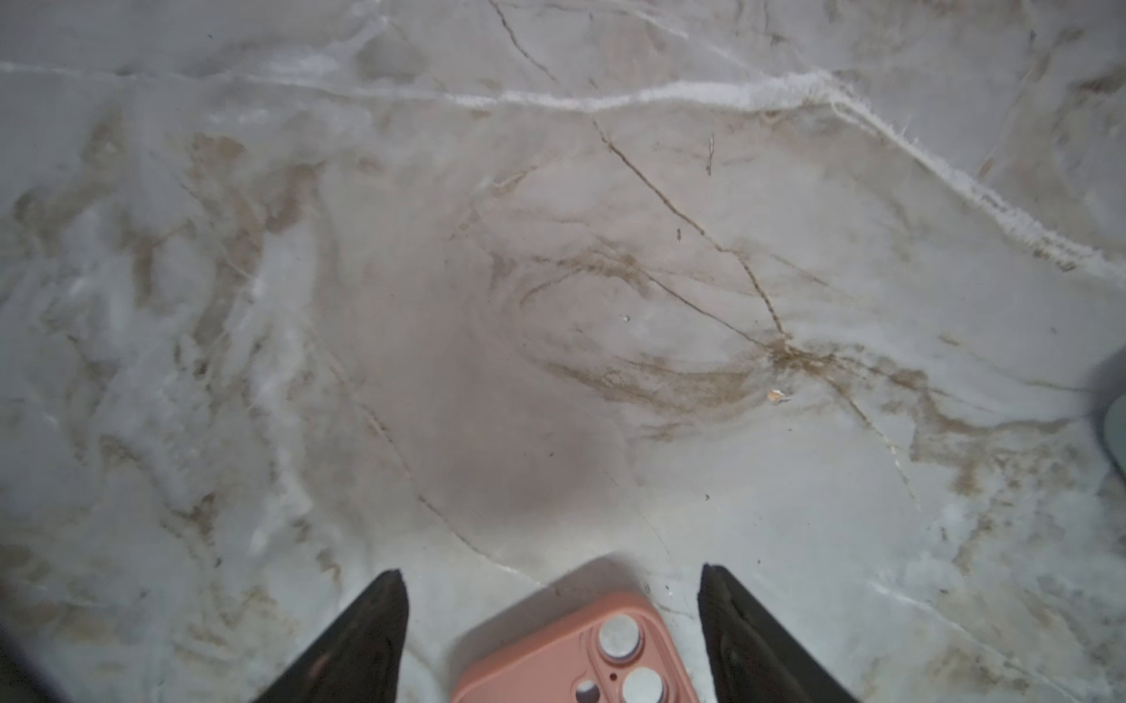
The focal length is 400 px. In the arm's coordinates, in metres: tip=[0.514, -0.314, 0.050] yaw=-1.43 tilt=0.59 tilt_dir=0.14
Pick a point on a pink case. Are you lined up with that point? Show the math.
Pink case: pixel (549, 664)
Where the gripper would land: (550, 545)
Gap right in the picture ≈ -0.001 m
Gap up in the picture ≈ -0.034 m
Picture right, in the arm's axes = (cos(yaw), sin(yaw)) = (cos(-1.43), sin(-1.43)) = (0.140, -0.990)
Picture up, in the arm's axes = (-sin(yaw), cos(yaw)) = (0.990, 0.140)
Move = gap right × picture right + gap up × picture up = -0.001 × (0.140, -0.990) + (-0.034) × (0.990, 0.140) = (-0.034, -0.004) m
New position = tip + move = (0.514, -0.314) + (-0.034, -0.004) = (0.480, -0.318) m
Length of the move = √((-0.034)² + (-0.004)²) = 0.034 m
Lined up (within 0.02 m)? 0.034 ≥ 0.02, so no
